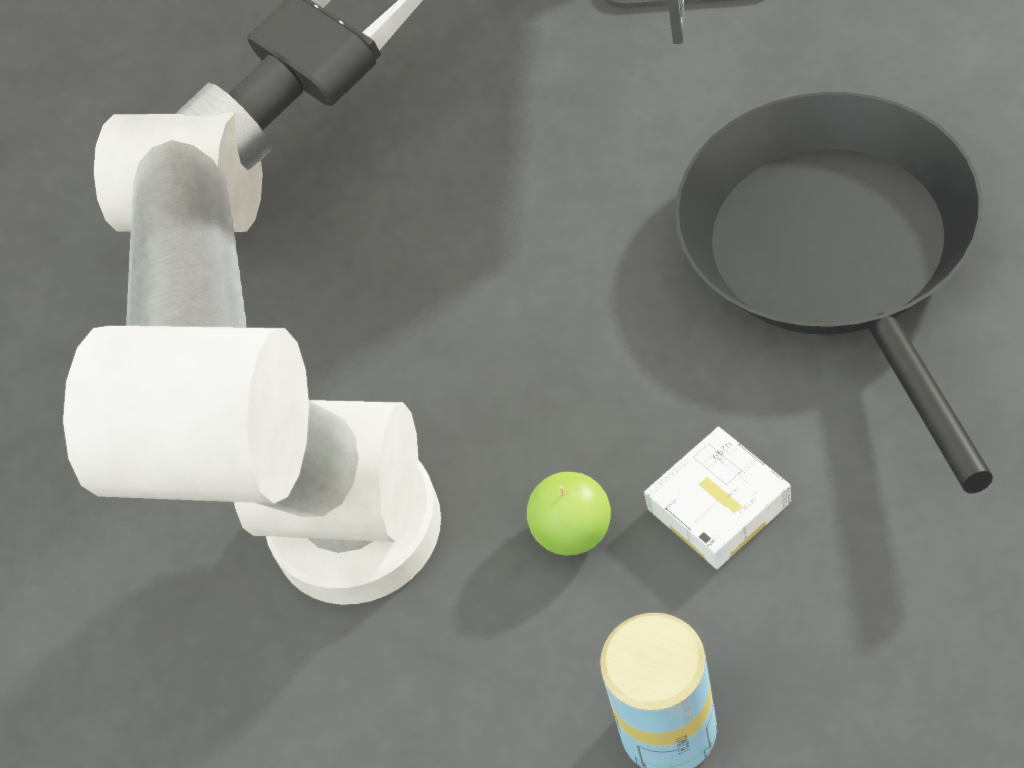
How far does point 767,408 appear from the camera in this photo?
1.255 meters

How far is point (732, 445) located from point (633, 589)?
0.427 feet

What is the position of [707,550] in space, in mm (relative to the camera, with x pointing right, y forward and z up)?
(141, 1174, -120)

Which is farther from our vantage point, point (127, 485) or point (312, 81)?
point (312, 81)

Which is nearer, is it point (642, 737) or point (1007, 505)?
point (642, 737)

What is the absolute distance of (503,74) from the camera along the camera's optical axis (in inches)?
59.05

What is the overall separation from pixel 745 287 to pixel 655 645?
388 millimetres

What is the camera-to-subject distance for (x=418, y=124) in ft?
4.865

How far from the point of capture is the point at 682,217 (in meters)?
1.320

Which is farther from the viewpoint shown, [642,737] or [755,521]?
[755,521]

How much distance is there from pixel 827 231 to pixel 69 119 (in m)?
0.730

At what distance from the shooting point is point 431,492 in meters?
1.226

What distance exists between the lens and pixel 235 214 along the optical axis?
53.19 inches

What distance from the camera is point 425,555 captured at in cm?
122.1

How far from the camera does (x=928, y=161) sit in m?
1.335

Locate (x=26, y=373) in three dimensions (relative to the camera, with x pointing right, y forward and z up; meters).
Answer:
(-0.415, 1.398, 0.009)

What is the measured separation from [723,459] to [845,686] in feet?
0.618

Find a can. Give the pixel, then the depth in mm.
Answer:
(660, 691), 1012 mm
